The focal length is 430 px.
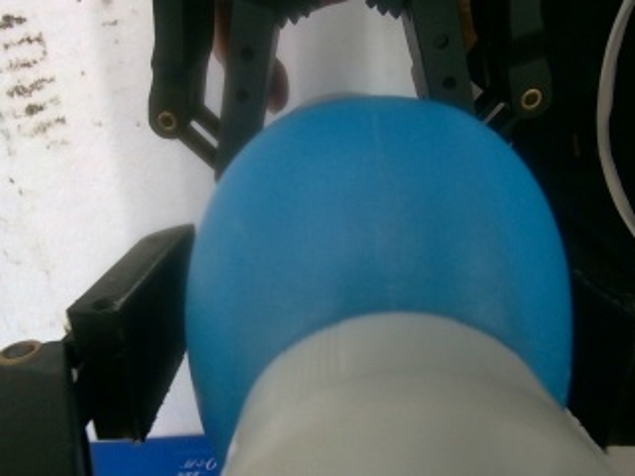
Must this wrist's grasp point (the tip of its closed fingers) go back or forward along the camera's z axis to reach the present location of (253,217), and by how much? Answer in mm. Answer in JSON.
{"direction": "back", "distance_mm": 41}

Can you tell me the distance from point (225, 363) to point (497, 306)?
0.147ft

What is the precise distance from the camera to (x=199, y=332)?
7.6 cm

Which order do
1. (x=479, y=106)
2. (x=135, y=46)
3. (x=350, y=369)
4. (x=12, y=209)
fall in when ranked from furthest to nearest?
(x=12, y=209) > (x=135, y=46) > (x=479, y=106) > (x=350, y=369)

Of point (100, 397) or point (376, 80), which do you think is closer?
point (100, 397)

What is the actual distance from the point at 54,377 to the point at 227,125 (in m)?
0.07

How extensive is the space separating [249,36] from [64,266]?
22.2 cm

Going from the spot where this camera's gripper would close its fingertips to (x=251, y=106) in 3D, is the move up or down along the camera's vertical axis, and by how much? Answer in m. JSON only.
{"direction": "up", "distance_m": 0.042}

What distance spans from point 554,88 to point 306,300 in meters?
0.36

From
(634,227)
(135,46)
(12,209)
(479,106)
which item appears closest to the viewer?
(479,106)

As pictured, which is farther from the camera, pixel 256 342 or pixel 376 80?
pixel 376 80

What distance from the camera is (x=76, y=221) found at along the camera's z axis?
25.4 cm

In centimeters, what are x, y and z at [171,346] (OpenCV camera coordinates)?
(-3.1, 2.3, 9.0)

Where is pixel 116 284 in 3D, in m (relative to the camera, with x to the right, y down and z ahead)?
(-0.037, 0.009, 0.078)

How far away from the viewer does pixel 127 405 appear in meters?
0.08

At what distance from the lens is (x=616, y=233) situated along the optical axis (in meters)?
0.35

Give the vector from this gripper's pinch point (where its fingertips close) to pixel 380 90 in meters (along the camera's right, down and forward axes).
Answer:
(0.027, -0.088, 0.121)

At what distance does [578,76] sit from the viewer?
330mm

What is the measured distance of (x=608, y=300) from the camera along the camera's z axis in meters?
0.08

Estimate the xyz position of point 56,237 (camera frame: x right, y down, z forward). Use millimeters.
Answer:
(-158, -1, 256)

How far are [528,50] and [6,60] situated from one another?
26.2 cm

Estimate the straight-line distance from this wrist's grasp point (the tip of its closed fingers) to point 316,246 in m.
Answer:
0.05

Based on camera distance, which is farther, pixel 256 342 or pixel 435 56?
pixel 435 56

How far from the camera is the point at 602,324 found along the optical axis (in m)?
0.08

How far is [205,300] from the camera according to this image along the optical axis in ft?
0.25

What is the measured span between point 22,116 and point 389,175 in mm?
253

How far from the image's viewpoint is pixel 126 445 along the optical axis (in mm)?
286
